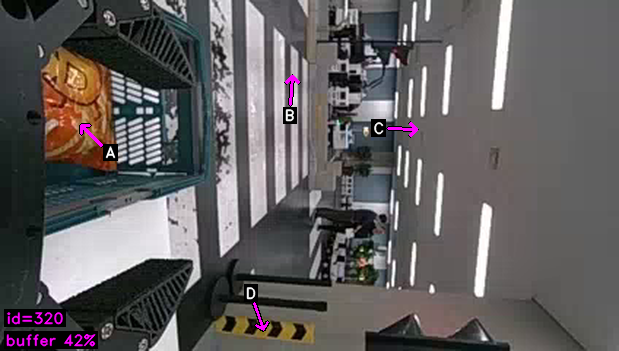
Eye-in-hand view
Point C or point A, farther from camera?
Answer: point C
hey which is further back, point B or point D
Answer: point B
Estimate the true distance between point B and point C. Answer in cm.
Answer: about 523 cm
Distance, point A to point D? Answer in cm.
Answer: about 245 cm
